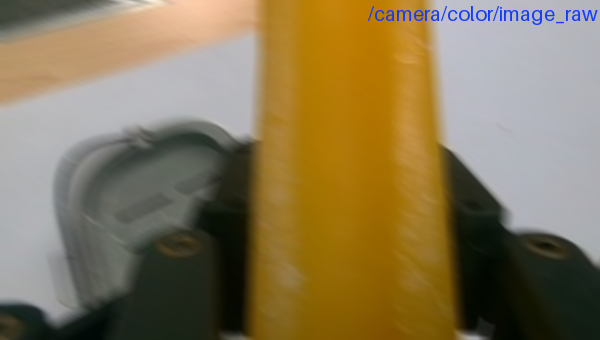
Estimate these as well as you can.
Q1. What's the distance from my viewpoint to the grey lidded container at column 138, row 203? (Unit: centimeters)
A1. 21.6cm

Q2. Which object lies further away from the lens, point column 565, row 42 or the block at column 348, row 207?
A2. Point column 565, row 42

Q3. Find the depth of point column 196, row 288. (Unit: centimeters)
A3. 6.6cm

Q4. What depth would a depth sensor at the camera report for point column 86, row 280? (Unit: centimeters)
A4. 19.5cm

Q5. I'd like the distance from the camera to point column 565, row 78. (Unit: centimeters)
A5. 32.0cm

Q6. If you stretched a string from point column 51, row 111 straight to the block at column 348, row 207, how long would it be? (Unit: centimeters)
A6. 24.5cm

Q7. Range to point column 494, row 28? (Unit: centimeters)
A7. 33.5cm

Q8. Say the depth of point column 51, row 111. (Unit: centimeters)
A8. 26.3cm

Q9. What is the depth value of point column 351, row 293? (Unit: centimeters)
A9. 7.0cm

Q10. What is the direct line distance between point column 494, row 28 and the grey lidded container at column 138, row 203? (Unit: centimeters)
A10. 27.9cm

